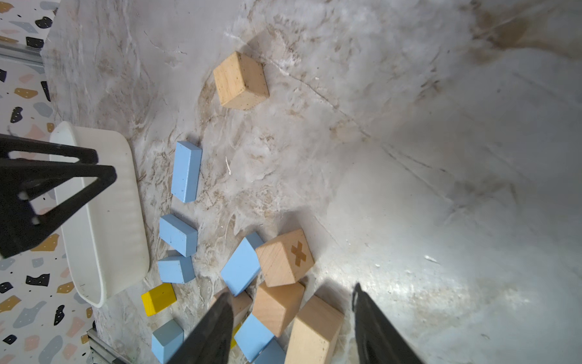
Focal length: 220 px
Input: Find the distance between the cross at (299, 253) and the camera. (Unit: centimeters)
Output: 17.0 cm.
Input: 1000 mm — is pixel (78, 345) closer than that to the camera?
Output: Yep.
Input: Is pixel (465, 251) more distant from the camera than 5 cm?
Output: Yep.
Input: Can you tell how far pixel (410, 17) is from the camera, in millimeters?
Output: 125 mm.
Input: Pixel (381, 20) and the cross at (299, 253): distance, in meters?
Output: 0.158 m.
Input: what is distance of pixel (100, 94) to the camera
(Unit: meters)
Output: 0.384 m.
